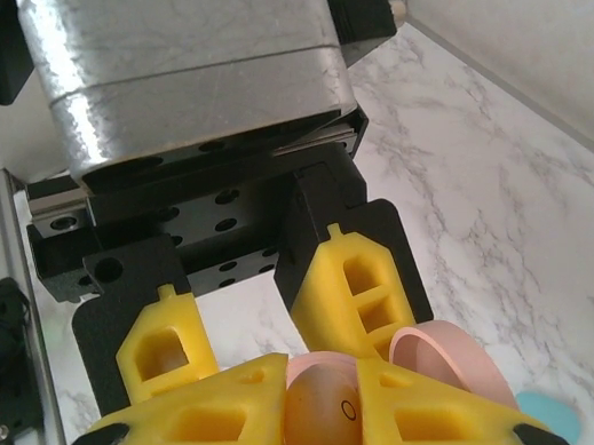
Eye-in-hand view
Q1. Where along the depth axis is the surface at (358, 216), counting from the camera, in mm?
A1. Somewhere near 128 mm.

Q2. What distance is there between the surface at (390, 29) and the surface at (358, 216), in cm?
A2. Roughly 5.8 cm.

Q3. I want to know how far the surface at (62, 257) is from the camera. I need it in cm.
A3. The camera is 12.4 cm from the surface at (62, 257).

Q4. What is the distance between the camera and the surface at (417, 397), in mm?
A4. I'd say 71 mm.

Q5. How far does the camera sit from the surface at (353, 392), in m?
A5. That's 0.091 m.

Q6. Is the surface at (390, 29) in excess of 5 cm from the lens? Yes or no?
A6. Yes.

